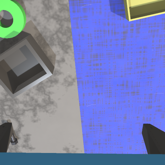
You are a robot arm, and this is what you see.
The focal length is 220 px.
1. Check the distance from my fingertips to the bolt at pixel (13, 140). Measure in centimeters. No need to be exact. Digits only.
41
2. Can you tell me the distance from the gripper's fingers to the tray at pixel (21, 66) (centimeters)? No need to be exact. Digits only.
33
